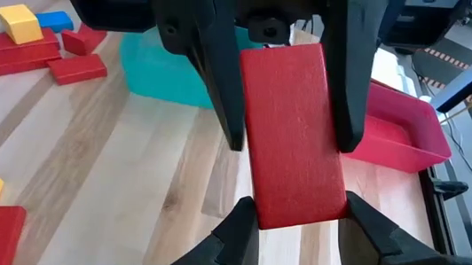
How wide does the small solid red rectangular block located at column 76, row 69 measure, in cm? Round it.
Something like 3 centimetres.

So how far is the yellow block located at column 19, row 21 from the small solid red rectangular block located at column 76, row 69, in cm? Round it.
Straight line: 7 centimetres.

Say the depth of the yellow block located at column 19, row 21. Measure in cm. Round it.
Roughly 33 centimetres from the viewpoint.

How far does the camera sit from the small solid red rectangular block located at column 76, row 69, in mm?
The camera is 364 millimetres from the small solid red rectangular block located at column 76, row 69.

